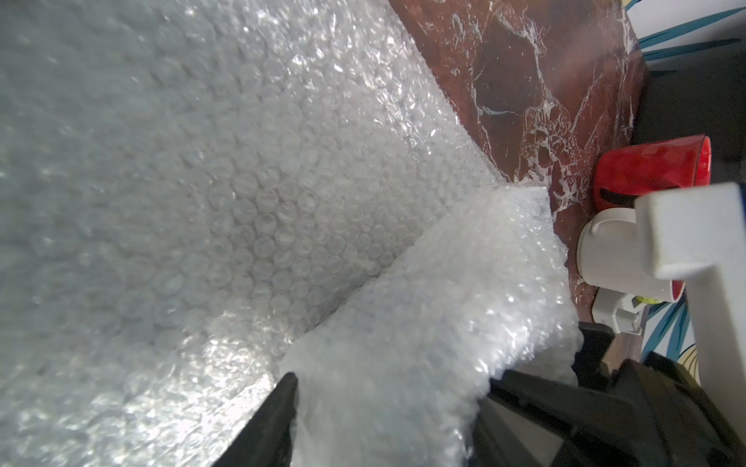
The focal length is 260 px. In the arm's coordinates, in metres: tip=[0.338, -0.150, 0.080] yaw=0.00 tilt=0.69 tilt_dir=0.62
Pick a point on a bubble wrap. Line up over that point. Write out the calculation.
Bubble wrap: at (237, 148)
Spot straight below the gripper: (312, 322)
Error right in the picture: about -0.034 m
Error up in the picture: about 0.084 m
Picture right, in the arm's axes = (cos(yaw), sin(yaw)) = (cos(0.00), sin(0.00)) = (1.000, 0.000)
Picture up, in the arm's axes = (-sin(yaw), cos(yaw)) = (0.000, 1.000)
Move = error right * picture right + error up * picture up = -0.034 * (1.000, 0.000) + 0.084 * (0.000, 1.000) = (-0.034, 0.084) m
New position = tip + move = (0.338, -0.150) + (-0.034, 0.084) = (0.304, -0.066) m
Distance to move = sqrt((-0.034)^2 + 0.084^2) = 0.091 m
Lined up before moving (within 0.02 m)? 0.091 >= 0.02, so no
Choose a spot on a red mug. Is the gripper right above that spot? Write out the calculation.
Red mug: at (641, 169)
Spot straight below the gripper: (312, 322)
Error right in the picture: about 0.367 m
Error up in the picture: about 0.097 m
Picture right, in the arm's axes = (cos(yaw), sin(yaw)) = (cos(0.00), sin(0.00)) = (1.000, 0.000)
Picture up, in the arm's axes = (-sin(yaw), cos(yaw)) = (0.000, 1.000)
Move = error right * picture right + error up * picture up = 0.367 * (1.000, 0.000) + 0.097 * (0.000, 1.000) = (0.367, 0.097) m
New position = tip + move = (0.338, -0.150) + (0.367, 0.097) = (0.705, -0.053) m
Distance to move = sqrt(0.367^2 + 0.097^2) = 0.380 m
Lined up (within 0.02 m)? 0.380 >= 0.02, so no
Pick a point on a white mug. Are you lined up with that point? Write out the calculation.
White mug: at (610, 250)
Spot straight below the gripper: (312, 322)
Error right in the picture: about 0.339 m
Error up in the picture: about 0.012 m
Picture right, in the arm's axes = (cos(yaw), sin(yaw)) = (cos(0.00), sin(0.00)) = (1.000, 0.000)
Picture up, in the arm's axes = (-sin(yaw), cos(yaw)) = (0.000, 1.000)
Move = error right * picture right + error up * picture up = 0.339 * (1.000, 0.000) + 0.012 * (0.000, 1.000) = (0.339, 0.012) m
New position = tip + move = (0.338, -0.150) + (0.339, 0.012) = (0.677, -0.138) m
Distance to move = sqrt(0.339^2 + 0.012^2) = 0.339 m
Lined up (within 0.02 m)? 0.339 >= 0.02, so no
